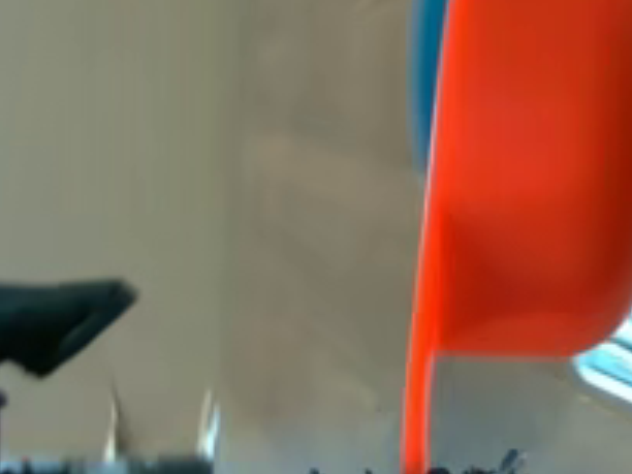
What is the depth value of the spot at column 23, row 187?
roughly 1037 mm
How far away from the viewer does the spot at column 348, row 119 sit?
roughly 782 mm
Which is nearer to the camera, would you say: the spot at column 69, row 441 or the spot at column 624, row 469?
the spot at column 624, row 469
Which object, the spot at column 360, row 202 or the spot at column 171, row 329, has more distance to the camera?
the spot at column 171, row 329
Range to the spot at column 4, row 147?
roughly 1023 mm
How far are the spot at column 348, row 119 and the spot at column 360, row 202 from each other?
roughly 77 mm
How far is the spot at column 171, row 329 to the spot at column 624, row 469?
roughly 758 mm
